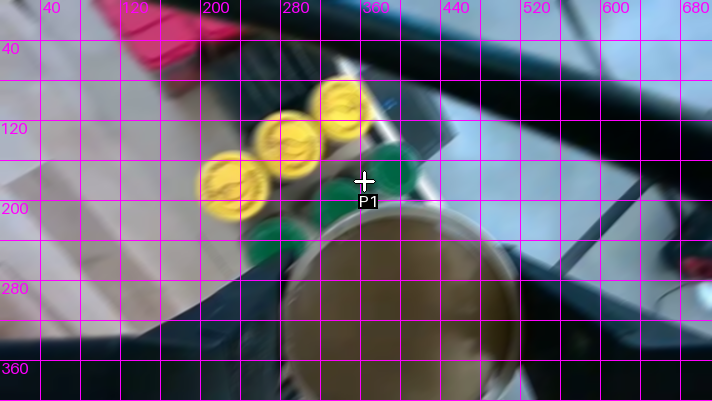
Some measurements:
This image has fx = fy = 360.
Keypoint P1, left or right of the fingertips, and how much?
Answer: left by 0.4 inches
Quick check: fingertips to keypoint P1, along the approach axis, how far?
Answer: roughly 7.3 inches
